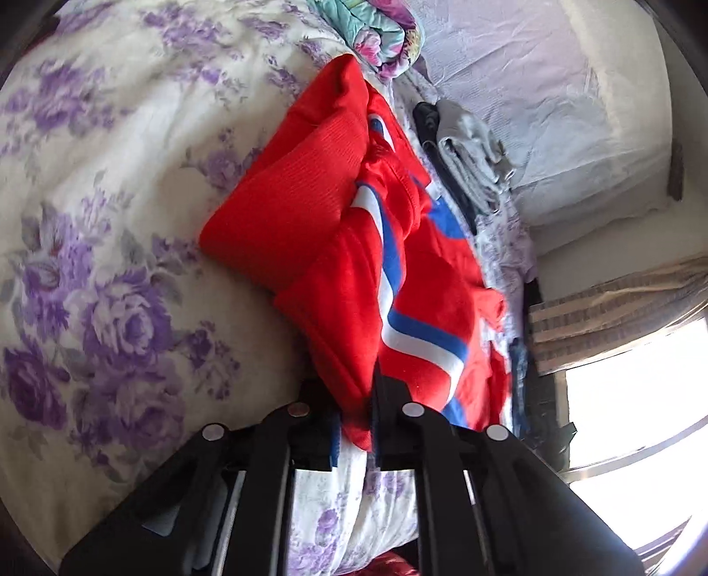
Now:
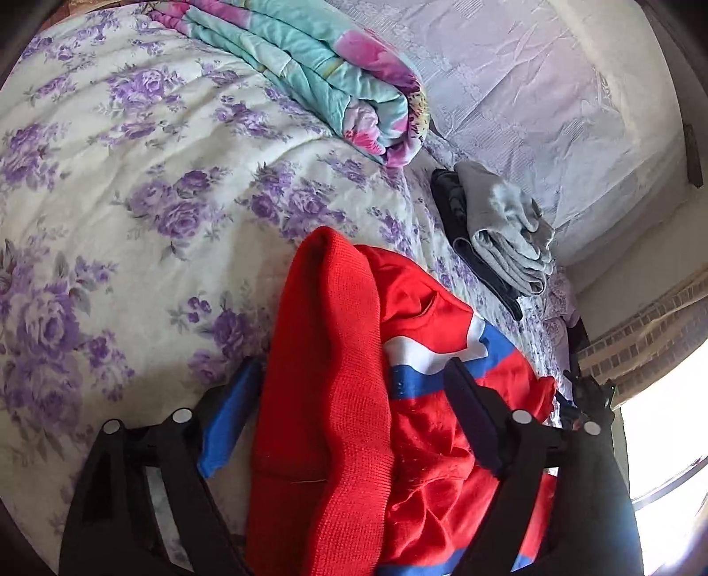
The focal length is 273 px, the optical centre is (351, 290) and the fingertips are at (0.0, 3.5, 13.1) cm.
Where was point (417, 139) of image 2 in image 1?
[407, 60]
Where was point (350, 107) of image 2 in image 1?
[362, 30]
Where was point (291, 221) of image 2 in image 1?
[319, 62]
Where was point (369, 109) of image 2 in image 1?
[376, 34]
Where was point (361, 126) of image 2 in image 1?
[368, 42]
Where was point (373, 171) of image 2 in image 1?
[370, 71]
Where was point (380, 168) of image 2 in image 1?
[375, 73]
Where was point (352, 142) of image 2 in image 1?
[358, 52]
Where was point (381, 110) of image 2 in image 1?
[384, 37]
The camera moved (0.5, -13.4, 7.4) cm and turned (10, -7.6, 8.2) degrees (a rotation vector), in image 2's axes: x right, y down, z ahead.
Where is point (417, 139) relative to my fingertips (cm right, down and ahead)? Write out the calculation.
Same point in image 1: (407, 60)
Lens distortion: too large to triangulate
Depth by eye ≈ 26.9 cm
Right of the camera ≈ 7.5 cm
Down from the camera ≈ -17.2 cm
Offset = (right, down, depth) - fingertips = (7.5, -17.2, 26.9) - (0.0, 3.5, 13.1) = (7.5, -20.7, 13.8) cm
If I closed now, would that point be between the fingertips? no
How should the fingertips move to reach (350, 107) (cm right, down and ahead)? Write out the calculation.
Same point in image 1: (362, 30)
Lens distortion: too large to triangulate
Depth by eye ≈ 24.0 cm
Right of the camera ≈ -0.2 cm
Down from the camera ≈ -19.2 cm
Offset = (right, down, depth) - fingertips = (-0.2, -19.2, 24.0) - (0.0, 3.5, 13.1) = (-0.2, -22.7, 10.9) cm
If I closed now, would that point be between the fingertips? no
